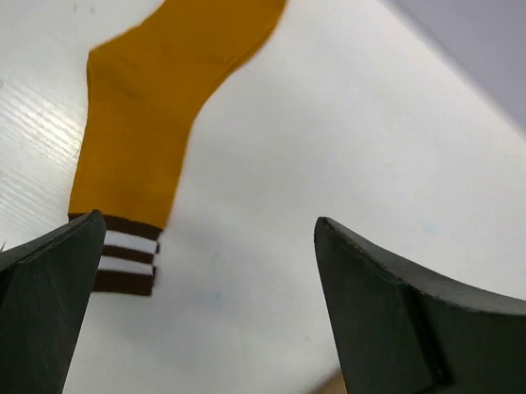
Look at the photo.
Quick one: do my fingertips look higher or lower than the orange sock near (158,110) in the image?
lower
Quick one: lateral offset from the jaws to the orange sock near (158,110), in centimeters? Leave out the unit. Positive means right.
-5
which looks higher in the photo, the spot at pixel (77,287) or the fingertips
the fingertips
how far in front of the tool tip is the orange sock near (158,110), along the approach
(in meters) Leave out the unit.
0.16
